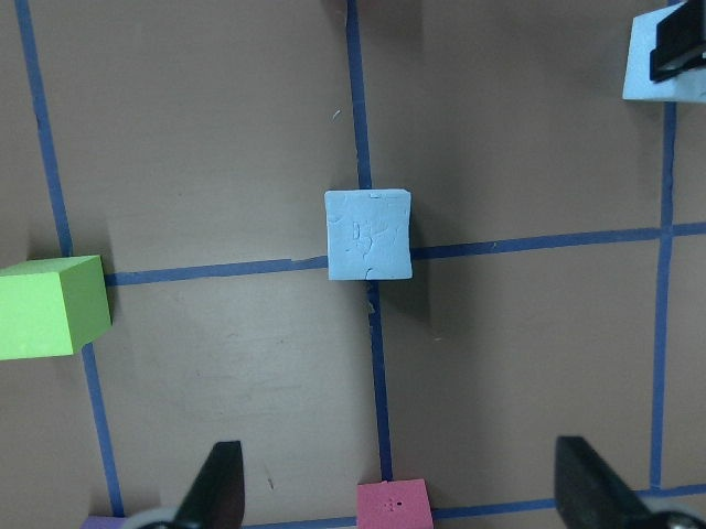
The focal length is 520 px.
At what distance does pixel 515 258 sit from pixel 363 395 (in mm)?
175

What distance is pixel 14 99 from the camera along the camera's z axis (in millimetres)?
385

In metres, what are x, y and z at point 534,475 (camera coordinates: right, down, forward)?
(0.159, 0.196, 0.476)

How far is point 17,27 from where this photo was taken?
1.224ft

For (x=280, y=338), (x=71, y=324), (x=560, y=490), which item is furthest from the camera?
(x=280, y=338)

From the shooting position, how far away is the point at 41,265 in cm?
39.2

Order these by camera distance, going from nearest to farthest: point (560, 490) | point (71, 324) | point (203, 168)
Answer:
point (560, 490), point (71, 324), point (203, 168)

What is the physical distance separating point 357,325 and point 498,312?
119 millimetres

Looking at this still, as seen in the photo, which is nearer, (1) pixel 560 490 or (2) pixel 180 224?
(1) pixel 560 490

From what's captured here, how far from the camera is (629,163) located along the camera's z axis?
0.41 metres

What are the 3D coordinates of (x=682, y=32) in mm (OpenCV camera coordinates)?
(190, -137, 304)

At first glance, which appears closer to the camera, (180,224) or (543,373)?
(180,224)

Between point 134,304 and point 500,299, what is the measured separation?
1.002 feet

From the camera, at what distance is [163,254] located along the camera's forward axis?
419mm

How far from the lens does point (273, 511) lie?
0.48m

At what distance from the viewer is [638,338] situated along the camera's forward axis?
0.44m

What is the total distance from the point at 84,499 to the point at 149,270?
0.23m

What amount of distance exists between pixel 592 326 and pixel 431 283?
14.5cm

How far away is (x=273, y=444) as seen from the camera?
0.46m

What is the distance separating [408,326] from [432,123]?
167 millimetres

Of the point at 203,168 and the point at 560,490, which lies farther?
the point at 203,168

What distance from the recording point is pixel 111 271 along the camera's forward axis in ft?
1.38

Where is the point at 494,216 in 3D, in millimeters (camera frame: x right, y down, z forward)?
(107, -38, 416)
